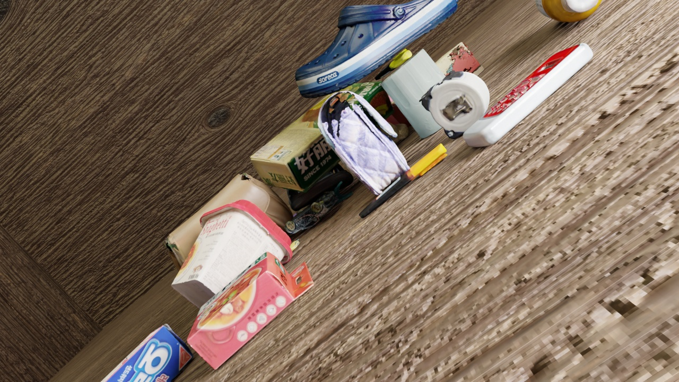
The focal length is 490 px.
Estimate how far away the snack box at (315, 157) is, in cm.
81.9
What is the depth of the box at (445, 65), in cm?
86.6
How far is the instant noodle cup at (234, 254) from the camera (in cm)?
64.0
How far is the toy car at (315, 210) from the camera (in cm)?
75.8
